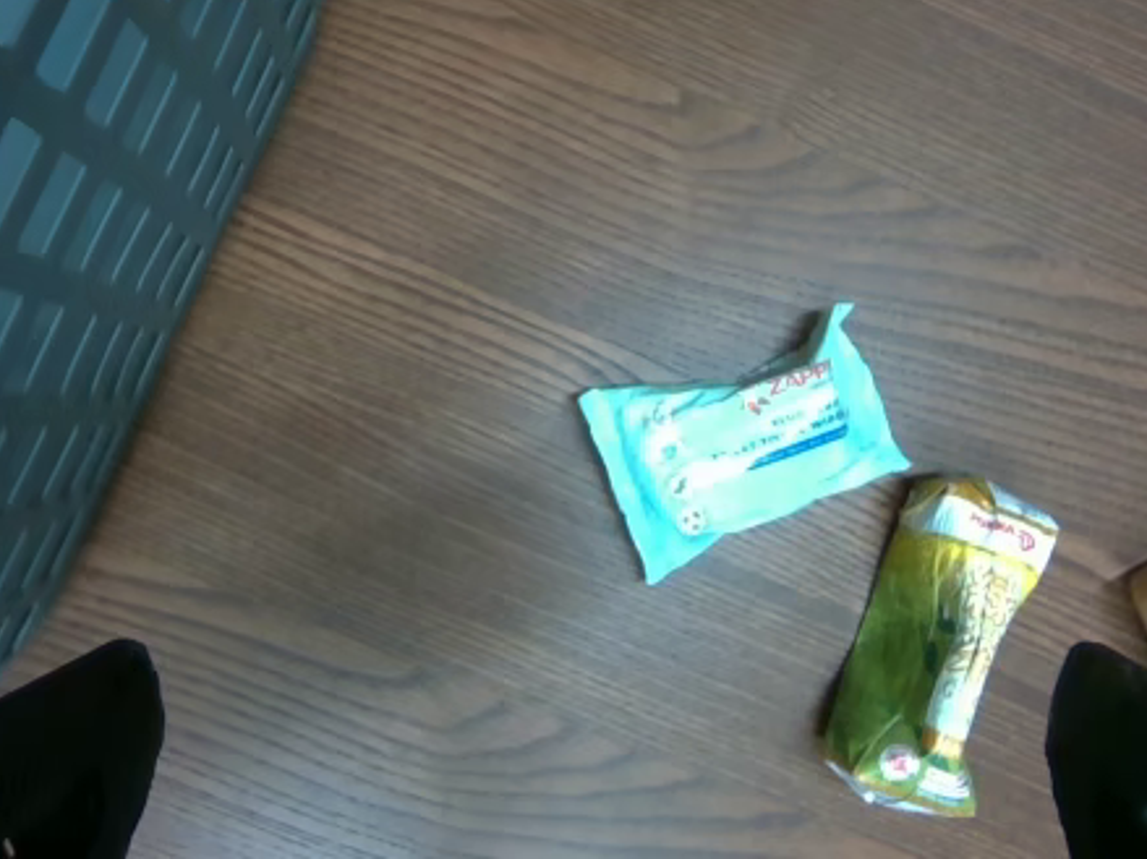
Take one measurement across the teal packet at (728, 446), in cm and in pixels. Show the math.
Actual size ≈ 12.3 cm
Opposite edges: (614, 490), (876, 391)
Apparent size = √((876 - 614)² + (490 - 391)²) = 280 px
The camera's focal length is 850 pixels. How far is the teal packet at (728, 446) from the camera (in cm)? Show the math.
Depth = focal length × actual size / apparent size = 850 × 12.3 / 280 = 37.3 cm
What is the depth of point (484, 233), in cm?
37.6
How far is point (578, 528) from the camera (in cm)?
37.3
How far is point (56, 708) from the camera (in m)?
0.08
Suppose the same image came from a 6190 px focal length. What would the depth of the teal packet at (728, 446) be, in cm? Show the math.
Depth = focal length × actual size / apparent size = 6190 × 12.3 / 280 = 271.9 cm
